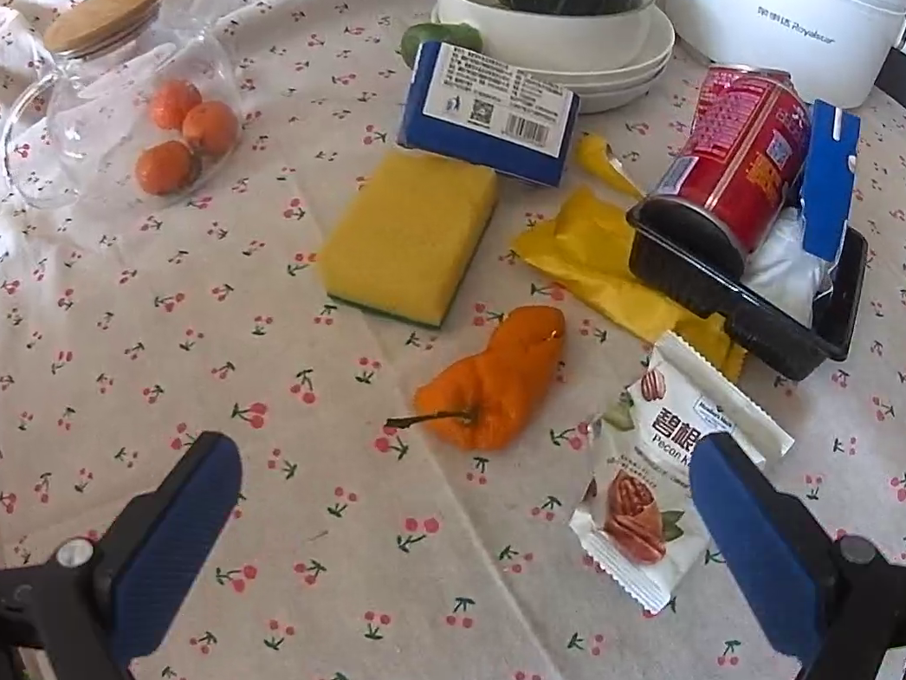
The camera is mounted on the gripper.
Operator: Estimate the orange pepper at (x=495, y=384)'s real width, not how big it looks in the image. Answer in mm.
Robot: About 34mm across.
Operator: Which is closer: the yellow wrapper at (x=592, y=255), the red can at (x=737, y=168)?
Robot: the red can
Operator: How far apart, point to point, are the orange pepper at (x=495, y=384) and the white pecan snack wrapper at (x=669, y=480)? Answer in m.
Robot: That's roughly 0.080m.
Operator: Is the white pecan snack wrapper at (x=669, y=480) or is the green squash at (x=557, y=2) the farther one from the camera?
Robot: Probably the green squash.
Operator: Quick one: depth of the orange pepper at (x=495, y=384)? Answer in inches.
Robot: Approximately 7.7in.
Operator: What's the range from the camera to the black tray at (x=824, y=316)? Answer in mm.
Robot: Roughly 191mm.
